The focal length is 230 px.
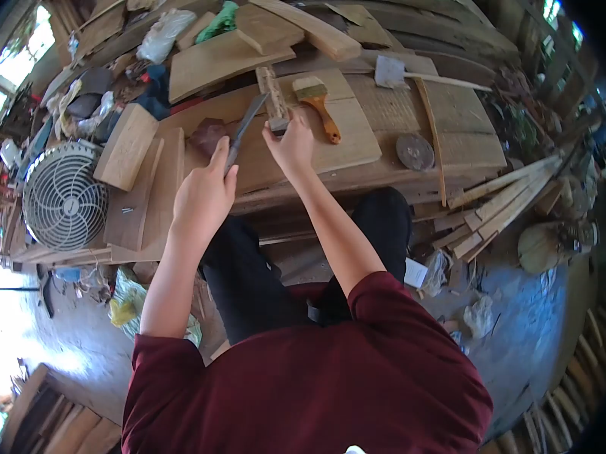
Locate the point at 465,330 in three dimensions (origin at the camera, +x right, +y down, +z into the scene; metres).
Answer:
(0.905, 0.550, 0.951)

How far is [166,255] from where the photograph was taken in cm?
26.7

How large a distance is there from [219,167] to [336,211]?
195 mm

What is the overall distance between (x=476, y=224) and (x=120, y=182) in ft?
3.50

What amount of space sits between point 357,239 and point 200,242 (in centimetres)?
23.2

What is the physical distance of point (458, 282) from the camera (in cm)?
100.3

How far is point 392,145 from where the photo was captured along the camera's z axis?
0.48 metres

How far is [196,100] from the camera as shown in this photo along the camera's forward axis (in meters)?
0.52

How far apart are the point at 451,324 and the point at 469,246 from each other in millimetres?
576

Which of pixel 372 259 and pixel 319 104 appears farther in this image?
pixel 319 104

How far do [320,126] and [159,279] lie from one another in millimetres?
405

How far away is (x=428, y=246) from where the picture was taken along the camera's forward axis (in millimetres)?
1063

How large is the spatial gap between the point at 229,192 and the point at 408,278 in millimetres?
937

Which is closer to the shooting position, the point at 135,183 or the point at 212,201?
the point at 212,201

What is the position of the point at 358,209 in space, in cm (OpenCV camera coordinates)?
(15.0, -4.7, 61.7)

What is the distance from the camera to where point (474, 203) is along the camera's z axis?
1033 mm

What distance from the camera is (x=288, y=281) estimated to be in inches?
42.86

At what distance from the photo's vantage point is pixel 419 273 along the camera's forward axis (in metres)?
0.97

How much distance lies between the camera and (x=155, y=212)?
0.41 meters

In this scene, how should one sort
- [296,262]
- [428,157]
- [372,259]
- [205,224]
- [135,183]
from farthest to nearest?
[296,262] > [428,157] > [135,183] > [372,259] > [205,224]

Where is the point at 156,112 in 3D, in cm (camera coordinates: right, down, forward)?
(-38.4, -31.4, 47.8)

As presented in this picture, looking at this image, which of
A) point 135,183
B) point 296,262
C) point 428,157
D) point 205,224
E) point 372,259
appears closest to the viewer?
point 205,224

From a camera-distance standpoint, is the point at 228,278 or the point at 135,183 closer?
the point at 135,183
